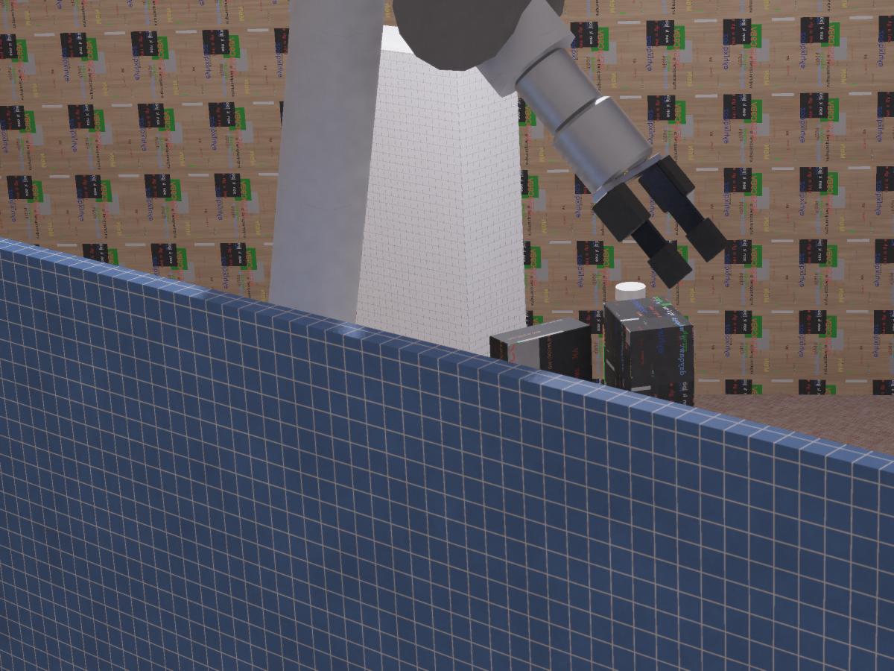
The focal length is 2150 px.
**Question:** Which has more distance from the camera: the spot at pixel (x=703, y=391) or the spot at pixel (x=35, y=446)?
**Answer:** the spot at pixel (x=703, y=391)

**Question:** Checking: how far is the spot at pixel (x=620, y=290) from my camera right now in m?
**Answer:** 2.16 m

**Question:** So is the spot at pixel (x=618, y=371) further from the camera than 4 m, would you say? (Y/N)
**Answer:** N

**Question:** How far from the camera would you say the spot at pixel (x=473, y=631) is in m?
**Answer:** 1.35 m

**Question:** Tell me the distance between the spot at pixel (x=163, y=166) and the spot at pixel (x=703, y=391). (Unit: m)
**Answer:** 1.24 m

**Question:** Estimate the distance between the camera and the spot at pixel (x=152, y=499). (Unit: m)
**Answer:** 1.54 m

